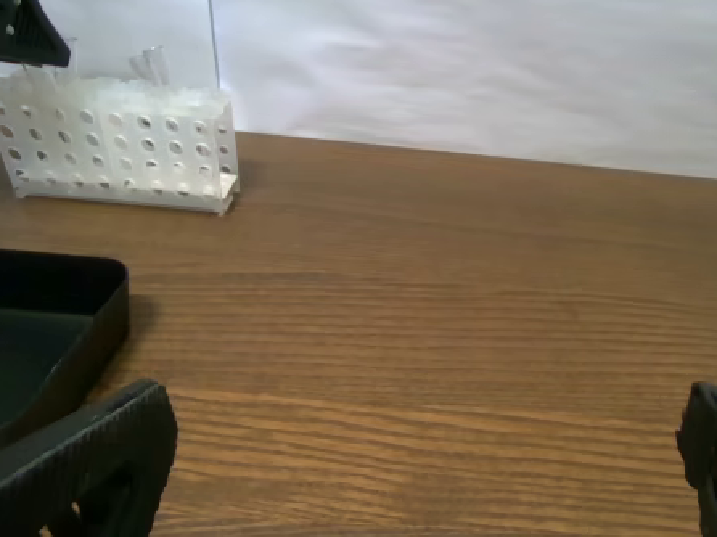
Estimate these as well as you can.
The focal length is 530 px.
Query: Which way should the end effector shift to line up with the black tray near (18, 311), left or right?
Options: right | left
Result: left
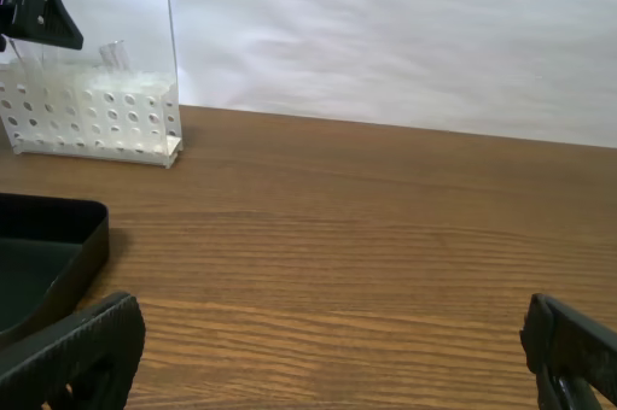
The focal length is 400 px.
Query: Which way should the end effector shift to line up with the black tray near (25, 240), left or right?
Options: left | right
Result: left
